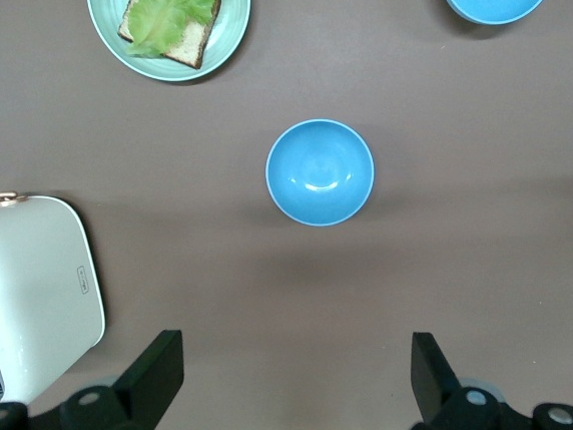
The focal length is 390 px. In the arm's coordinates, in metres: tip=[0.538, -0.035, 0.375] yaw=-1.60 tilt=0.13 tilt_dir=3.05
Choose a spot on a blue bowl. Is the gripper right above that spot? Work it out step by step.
Blue bowl: pixel (319, 168)
Spot straight below the gripper: (317, 182)
Error right in the picture ≈ 0.003 m
Error up in the picture ≈ 0.017 m
Picture right, in the arm's axes = (cos(yaw), sin(yaw)) = (cos(-1.60), sin(-1.60)) = (-0.029, -1.000)
Picture up, in the arm's axes = (-sin(yaw), cos(yaw)) = (1.000, -0.029)
Move = error right × picture right + error up × picture up = 0.003 × (-0.029, -1.000) + 0.017 × (1.000, -0.029) = (0.017, -0.003) m
Target = tip + move = (0.538, -0.035) + (0.017, -0.003) = (0.555, -0.038) m
Length of the move = √(0.017² + (-0.003)²) = 0.017 m
Lined up (within 0.02 m)? 0.017 < 0.02, so yes
